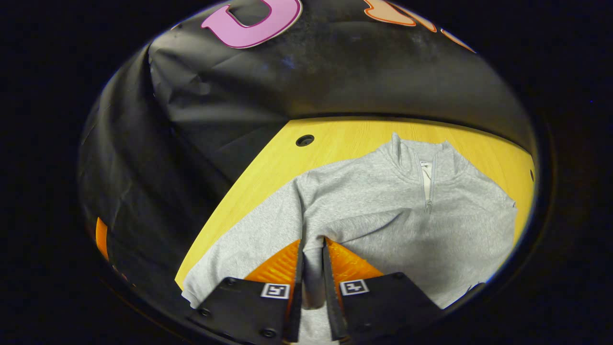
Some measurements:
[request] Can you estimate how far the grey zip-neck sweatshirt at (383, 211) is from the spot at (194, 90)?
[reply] The distance is about 67.2 cm.
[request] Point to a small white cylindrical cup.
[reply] This image doesn't seem to have a small white cylindrical cup in it.
